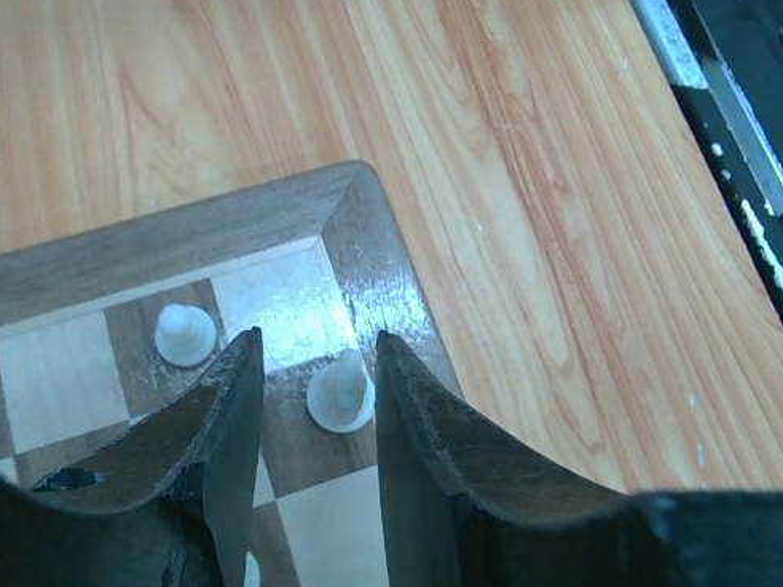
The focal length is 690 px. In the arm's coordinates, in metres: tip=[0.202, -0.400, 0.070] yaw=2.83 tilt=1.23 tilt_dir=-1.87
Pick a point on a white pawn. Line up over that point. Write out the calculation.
White pawn: pixel (340, 394)
Going straight down, the gripper lands at: (321, 376)
Error right in the image ~ 0.005 m
Error up in the image ~ -0.005 m
Image right, in the arm's axes = (cos(yaw), sin(yaw)) = (cos(2.83), sin(2.83)) = (-0.952, 0.307)
Image up, in the arm's axes = (-sin(yaw), cos(yaw)) = (-0.307, -0.952)
Move = error right * image right + error up * image up = 0.005 * (-0.952, 0.307) + (-0.005) * (-0.307, -0.952) = (-0.003, 0.006) m
Goal = tip + move = (0.202, -0.400) + (-0.003, 0.006) = (0.199, -0.394) m
Distance to move = sqrt((-0.003)**2 + 0.006**2) = 0.007 m
Already lined up (within 0.02 m)? 0.007 < 0.02, so yes
